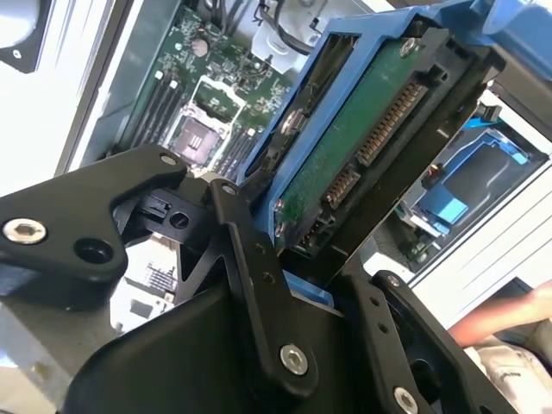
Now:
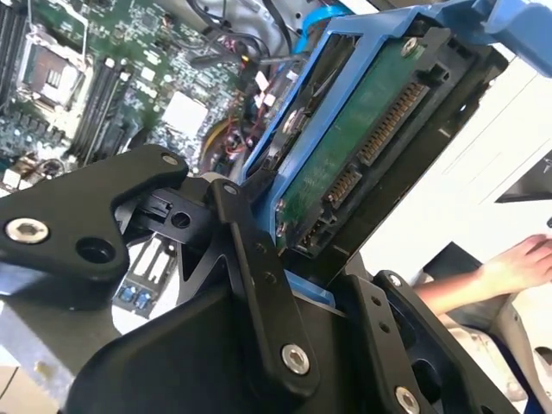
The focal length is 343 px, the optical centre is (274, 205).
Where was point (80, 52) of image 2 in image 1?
[223, 121]
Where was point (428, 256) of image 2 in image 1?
[495, 287]
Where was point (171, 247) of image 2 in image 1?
hidden
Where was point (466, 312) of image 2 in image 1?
[506, 329]
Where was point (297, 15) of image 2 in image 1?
hidden
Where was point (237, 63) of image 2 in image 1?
hidden
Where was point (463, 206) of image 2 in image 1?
[533, 245]
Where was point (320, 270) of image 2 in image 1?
moved
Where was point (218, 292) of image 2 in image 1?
on the gripper
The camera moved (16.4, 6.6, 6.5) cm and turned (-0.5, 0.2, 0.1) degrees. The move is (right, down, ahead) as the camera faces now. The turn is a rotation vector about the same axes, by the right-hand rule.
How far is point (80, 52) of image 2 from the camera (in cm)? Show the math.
Same point in image 1: (223, 121)
Lens distortion: small
Corrected for the turn = (223, 121) rotated by (0.5, -0.2, -0.1) degrees = (222, 118)
Parallax in x = 222 - 80 = 142 px
Pixels from centre = 222 - 274 = -52 px
Depth = (focal length × move right - pixels from centre × move ahead) / parallax = (343 × 16.4 - (-52) × 6.5) / 142 = (5625.2 - (-338)) / 142 = 5963.2 / 142 = 42.0 cm
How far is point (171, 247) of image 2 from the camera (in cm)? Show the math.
Same point in image 1: hidden, so can't triangulate
Depth ≈ 53.8 cm
